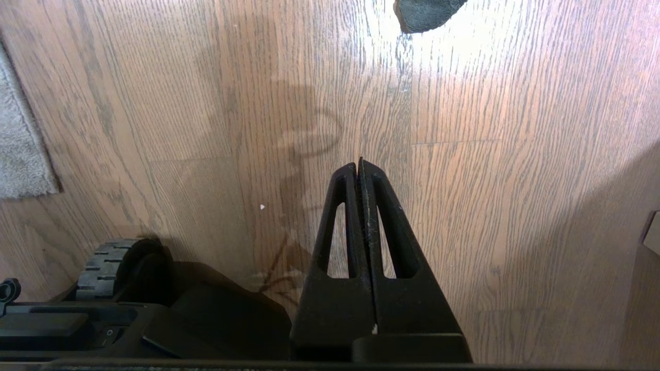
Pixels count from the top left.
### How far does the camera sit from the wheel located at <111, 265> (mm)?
435 mm

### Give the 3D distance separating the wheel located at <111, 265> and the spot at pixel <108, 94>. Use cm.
23.0 cm

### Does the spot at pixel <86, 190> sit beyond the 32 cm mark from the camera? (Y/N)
Y

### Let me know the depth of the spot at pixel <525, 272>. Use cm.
53.6 cm

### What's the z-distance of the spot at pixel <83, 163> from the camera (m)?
0.490 m

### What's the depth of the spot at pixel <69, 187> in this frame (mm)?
506 mm

